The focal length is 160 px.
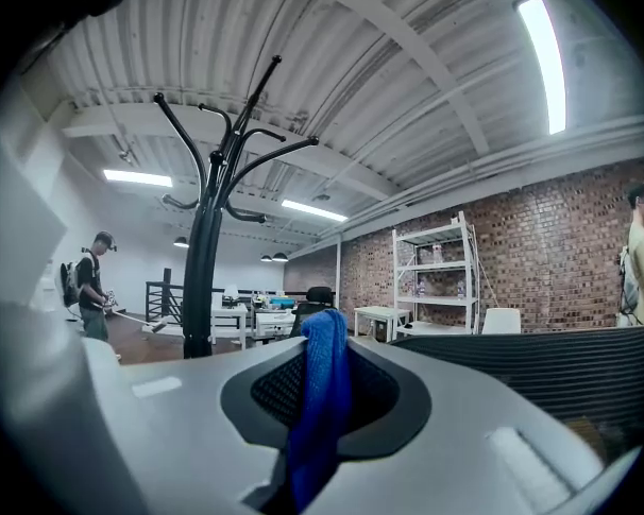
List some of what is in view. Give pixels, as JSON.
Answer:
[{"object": "cloth", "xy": [324, 405]}]

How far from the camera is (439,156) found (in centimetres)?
178.4

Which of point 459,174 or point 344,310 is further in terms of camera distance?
point 344,310

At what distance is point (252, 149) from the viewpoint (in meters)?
1.597

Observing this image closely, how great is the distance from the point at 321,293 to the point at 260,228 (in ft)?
11.901

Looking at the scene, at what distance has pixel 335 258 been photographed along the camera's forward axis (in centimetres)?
463.3

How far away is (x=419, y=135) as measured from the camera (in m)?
1.543

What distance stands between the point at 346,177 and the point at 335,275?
2.933 meters

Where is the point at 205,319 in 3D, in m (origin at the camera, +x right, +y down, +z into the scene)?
(-0.213, 0.112, 0.248)

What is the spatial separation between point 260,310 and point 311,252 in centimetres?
306.9

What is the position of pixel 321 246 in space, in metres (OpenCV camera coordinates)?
(-0.018, -0.344, 5.162)

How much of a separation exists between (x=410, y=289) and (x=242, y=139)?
9.513 ft

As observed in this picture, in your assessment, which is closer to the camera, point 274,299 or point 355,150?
point 355,150

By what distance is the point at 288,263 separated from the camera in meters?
5.343

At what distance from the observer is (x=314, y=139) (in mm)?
298

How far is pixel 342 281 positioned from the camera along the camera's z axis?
4400 mm

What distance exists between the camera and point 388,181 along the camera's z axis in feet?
8.470

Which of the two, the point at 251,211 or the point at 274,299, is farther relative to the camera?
the point at 251,211
